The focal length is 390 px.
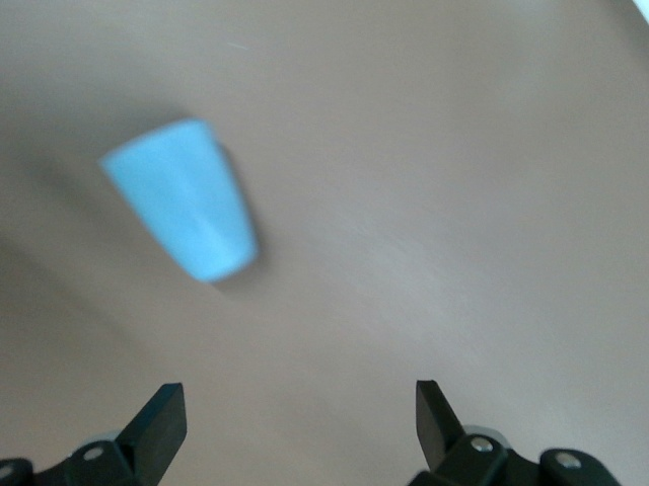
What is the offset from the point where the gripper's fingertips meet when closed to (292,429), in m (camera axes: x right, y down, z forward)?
(-0.021, 0.112, 0.199)

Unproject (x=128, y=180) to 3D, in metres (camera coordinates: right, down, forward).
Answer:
(-0.143, -0.046, 0.280)

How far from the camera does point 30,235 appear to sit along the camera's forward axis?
0.983ft

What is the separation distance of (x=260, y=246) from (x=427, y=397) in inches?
8.78

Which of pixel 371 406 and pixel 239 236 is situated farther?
pixel 371 406

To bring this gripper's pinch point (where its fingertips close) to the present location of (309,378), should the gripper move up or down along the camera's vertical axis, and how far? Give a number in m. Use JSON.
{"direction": "down", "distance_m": 0.062}

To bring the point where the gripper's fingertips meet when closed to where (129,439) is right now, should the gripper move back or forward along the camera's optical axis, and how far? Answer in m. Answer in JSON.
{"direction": "back", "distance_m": 0.050}

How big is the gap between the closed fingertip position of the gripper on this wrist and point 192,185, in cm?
18.5

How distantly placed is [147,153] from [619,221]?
424 mm

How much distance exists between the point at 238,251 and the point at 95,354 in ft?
0.499

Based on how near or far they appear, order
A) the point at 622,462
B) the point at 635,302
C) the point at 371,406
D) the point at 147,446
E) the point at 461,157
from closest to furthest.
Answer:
the point at 147,446 → the point at 461,157 → the point at 371,406 → the point at 635,302 → the point at 622,462

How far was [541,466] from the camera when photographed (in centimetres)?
9.9

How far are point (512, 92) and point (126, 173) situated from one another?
32.3cm

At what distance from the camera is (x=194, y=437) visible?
1.144 ft

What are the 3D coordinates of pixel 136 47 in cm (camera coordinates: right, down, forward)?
(-14.3, -14.8, 29.1)

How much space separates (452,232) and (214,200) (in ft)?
0.682

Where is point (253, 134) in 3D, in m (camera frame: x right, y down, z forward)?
(-0.060, -0.089, 0.315)

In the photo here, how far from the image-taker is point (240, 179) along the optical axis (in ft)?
1.048

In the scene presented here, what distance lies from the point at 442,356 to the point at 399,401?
6.0 cm

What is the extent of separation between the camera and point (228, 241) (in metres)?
0.303

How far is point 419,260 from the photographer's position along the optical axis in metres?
0.354

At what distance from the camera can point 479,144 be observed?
0.345m

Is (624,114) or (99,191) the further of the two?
(624,114)

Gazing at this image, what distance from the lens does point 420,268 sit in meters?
0.355

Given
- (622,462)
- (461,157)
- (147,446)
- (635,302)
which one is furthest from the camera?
(622,462)

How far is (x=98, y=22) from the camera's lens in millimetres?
285
